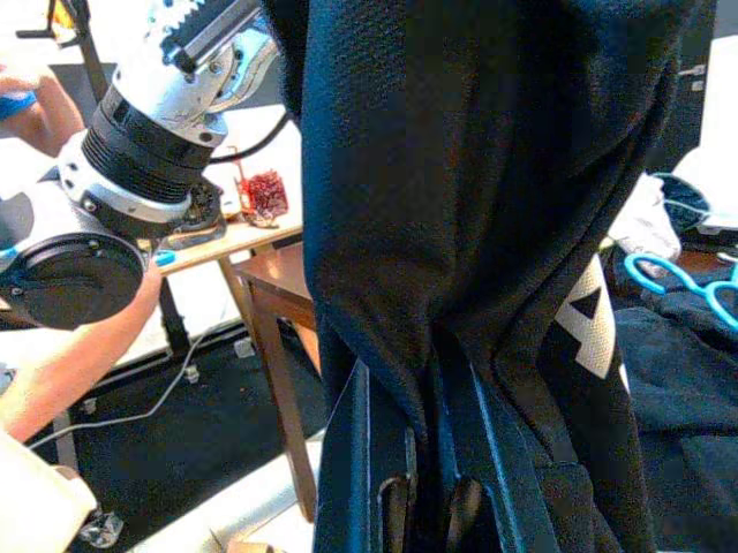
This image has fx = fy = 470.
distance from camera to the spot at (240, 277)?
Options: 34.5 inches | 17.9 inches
34.5 inches
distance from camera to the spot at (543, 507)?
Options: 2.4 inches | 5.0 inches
2.4 inches
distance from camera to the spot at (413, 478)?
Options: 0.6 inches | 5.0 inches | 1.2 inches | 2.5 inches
2.5 inches
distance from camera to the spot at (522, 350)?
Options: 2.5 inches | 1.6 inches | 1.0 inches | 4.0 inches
4.0 inches
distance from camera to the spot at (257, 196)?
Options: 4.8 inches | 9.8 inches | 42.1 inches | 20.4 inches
42.1 inches
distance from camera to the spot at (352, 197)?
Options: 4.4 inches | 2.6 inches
2.6 inches
